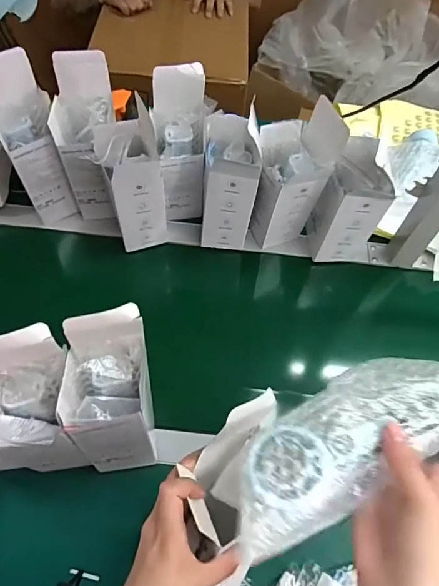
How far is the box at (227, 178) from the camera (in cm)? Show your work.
Edges: (234, 114), (229, 249)
Actual size ≈ 20.5 cm
Apparent size = √((234 − 229)² + (249 − 114)²) = 135 px
Focal length ≈ 430 px
Depth = focal length × actual size / apparent size = 430 × 20.5 / 135 = 65.3 cm
